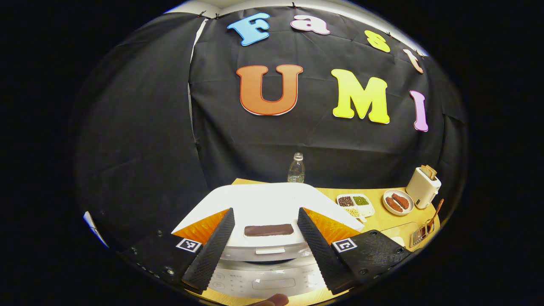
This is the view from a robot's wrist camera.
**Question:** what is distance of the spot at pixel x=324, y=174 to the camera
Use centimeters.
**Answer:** 64.8 cm.

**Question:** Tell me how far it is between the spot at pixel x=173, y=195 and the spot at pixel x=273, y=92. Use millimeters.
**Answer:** Straight line: 750 mm.

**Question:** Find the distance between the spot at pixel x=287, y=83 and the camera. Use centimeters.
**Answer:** 52.4 cm from the camera.

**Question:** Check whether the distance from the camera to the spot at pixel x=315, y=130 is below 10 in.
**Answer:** no

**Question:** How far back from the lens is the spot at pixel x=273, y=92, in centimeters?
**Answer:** The spot at pixel x=273, y=92 sits about 54.9 cm away.

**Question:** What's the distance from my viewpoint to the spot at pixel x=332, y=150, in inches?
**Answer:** That's 23.6 in.

